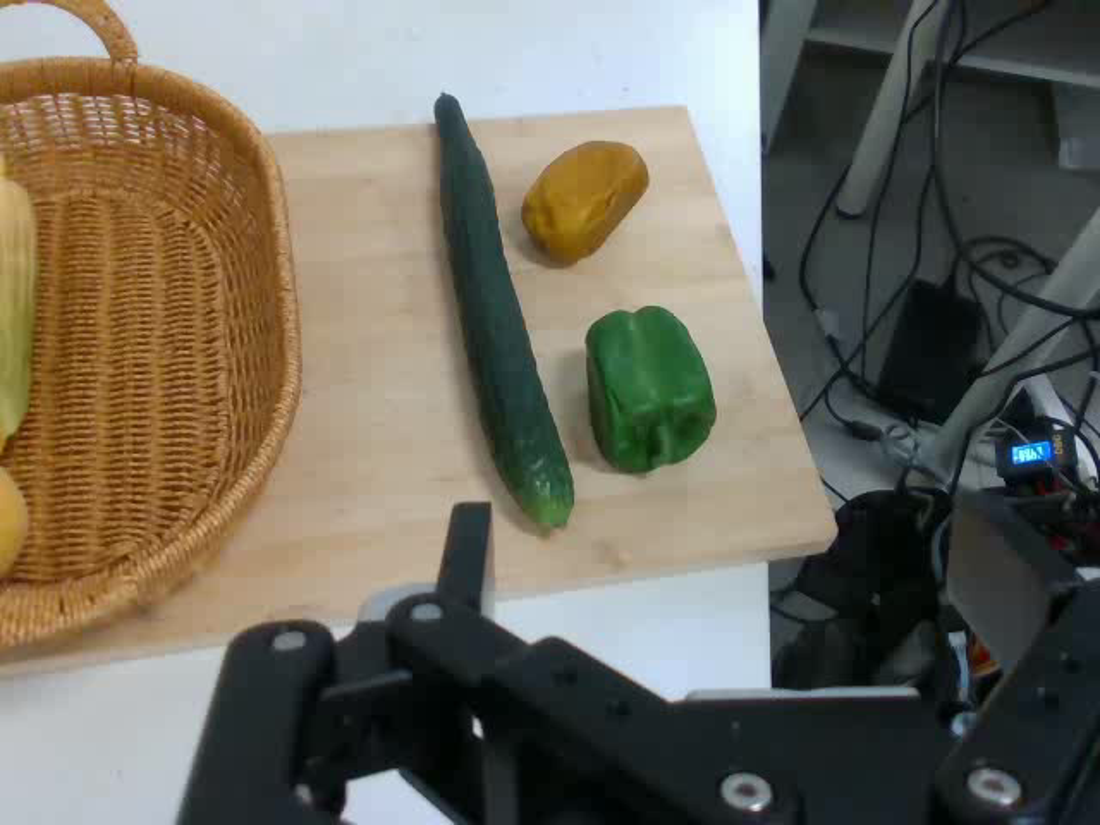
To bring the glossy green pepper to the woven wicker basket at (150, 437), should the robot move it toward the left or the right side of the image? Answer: left
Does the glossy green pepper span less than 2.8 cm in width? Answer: no
